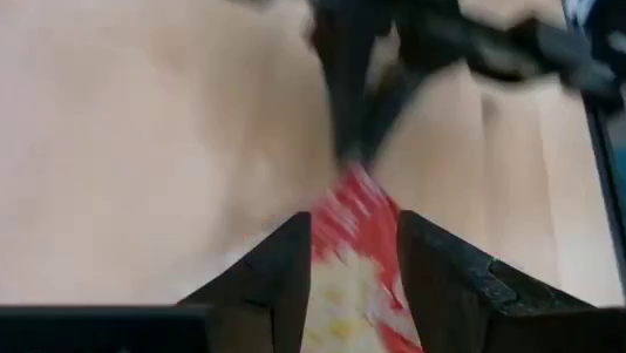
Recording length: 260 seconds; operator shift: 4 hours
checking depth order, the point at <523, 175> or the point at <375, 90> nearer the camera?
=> The point at <375, 90>.
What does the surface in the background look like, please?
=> It is a pale, beige surface that looks like light wood.
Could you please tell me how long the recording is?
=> The recording is 260 seconds long.
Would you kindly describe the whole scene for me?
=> Two black gripper jaws reach in from the bottom edge, with a red, white and yellow packet between them. Another dark, fingered device comes in from the top and meets the upper tip of the packet. Behind them is a light, wood-like surface, and much of the picture is blurred.
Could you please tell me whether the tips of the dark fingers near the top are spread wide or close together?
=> Close together
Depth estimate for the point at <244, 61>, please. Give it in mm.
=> 211 millimeters.
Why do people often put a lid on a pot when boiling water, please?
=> A lid keeps the heat in, so the water boils sooner.
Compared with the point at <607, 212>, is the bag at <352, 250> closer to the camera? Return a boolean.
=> True
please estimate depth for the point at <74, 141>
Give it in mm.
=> 168 millimeters.
